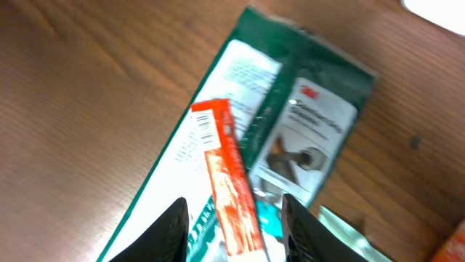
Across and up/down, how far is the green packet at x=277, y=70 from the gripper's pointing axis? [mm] It's 40 mm to the right and 33 mm up in the gripper's frame.
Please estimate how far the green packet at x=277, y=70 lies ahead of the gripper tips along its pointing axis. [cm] 13.5 cm in the pointing direction.
